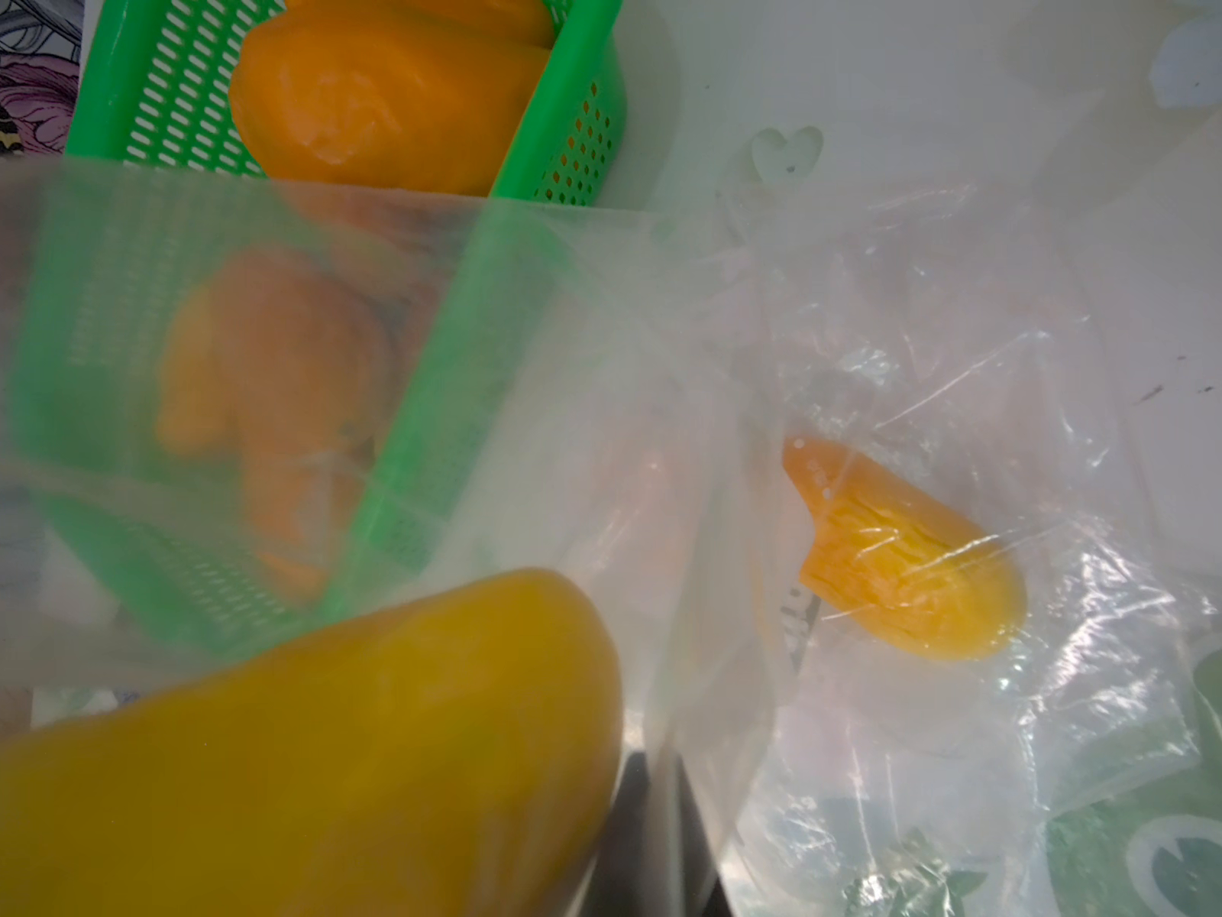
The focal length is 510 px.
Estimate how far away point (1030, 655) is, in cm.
21.9
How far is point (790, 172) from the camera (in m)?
0.25
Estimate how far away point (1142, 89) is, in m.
0.21
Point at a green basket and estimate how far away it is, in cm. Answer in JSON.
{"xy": [153, 116], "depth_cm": 27.8}
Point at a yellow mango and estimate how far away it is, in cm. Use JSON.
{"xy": [906, 565], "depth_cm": 20.9}
